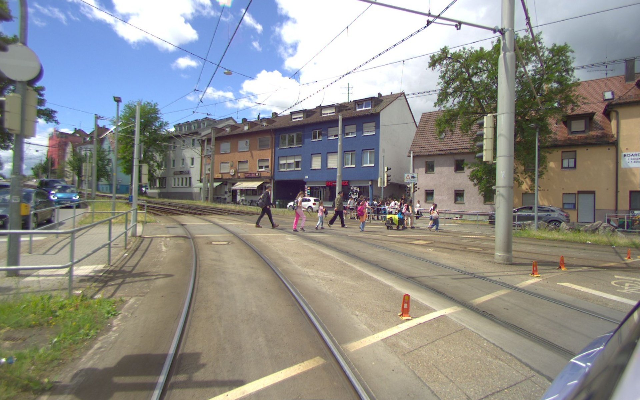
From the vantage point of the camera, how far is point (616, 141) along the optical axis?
74.5ft

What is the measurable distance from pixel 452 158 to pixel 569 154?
8208mm

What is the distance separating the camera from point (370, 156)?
34.0 m

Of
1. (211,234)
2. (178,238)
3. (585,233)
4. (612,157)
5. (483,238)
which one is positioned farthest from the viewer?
(612,157)

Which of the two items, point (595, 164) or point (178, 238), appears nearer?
point (178, 238)

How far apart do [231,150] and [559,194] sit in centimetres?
3768

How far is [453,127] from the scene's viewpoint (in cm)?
2664

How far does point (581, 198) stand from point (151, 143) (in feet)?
180

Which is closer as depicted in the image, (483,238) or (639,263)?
(639,263)

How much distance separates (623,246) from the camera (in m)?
11.6

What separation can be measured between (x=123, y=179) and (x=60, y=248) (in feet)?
228

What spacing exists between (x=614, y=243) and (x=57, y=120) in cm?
3923

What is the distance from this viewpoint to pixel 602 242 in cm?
1249

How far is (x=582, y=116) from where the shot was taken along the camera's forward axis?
2451 centimetres

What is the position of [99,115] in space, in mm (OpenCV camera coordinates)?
(-17744, -6360, 27110)

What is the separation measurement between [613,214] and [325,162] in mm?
24595

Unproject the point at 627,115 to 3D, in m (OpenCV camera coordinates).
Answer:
(21.28, -5.32, 22.61)

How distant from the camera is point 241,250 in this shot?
8.12 m

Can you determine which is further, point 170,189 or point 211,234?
point 170,189

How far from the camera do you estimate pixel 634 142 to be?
22.3 metres

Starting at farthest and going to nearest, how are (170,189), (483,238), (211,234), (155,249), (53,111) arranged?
1. (170,189)
2. (53,111)
3. (483,238)
4. (211,234)
5. (155,249)

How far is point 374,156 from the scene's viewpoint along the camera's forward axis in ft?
112

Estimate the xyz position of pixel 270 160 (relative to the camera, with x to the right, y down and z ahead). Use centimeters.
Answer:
(-582, -440, 4222)
